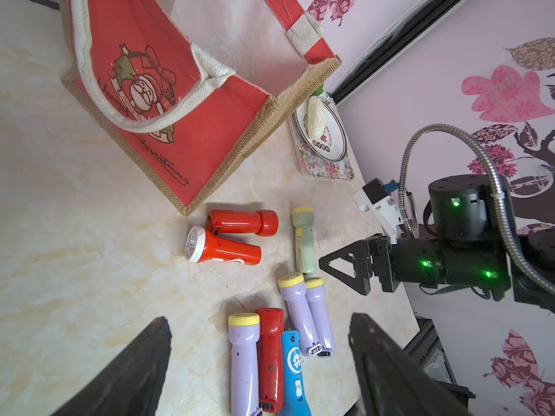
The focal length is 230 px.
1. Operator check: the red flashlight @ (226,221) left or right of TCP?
left
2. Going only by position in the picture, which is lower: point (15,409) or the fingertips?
point (15,409)
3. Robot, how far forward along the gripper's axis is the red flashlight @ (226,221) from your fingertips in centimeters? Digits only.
25.2
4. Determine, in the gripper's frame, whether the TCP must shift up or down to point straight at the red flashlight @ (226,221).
down
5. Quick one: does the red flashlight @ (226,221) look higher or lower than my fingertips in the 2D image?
higher
